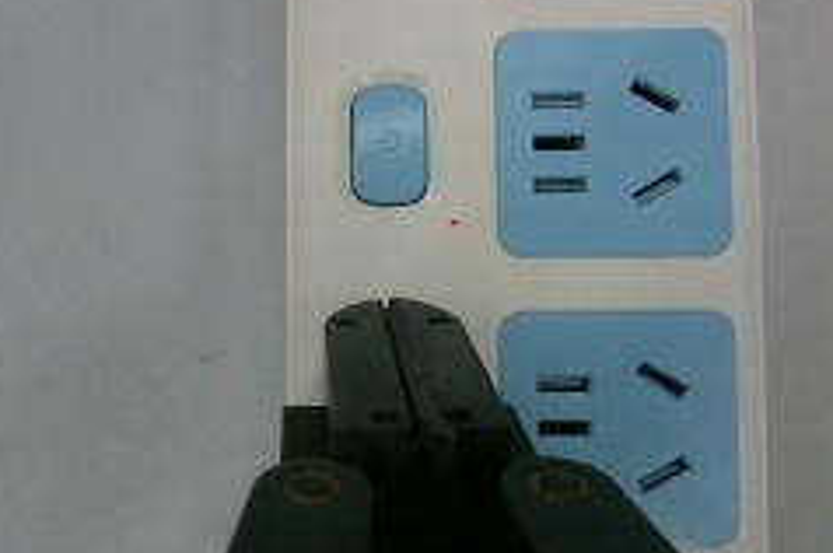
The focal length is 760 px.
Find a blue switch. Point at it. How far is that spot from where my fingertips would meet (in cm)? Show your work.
Where the fingertips would meet: pixel (390, 362), depth: about 11.4 cm
Blue switch: pixel (390, 110), depth: about 11.7 cm
Forward = object depth - fingertip depth = 11.7 - 11.4 = 0.3 cm
Right of the fingertips: about 0.0 cm
Down from the fingertips: about -3.9 cm
Straight-line distance = sqrt(forward^2 + right^2 + down^2) = sqrt(0.3^2 + 0.0^2 + (-3.9)^2) = 3.9 cm
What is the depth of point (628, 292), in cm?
11.5
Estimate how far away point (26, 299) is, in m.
0.15
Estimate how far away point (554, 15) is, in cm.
11.6
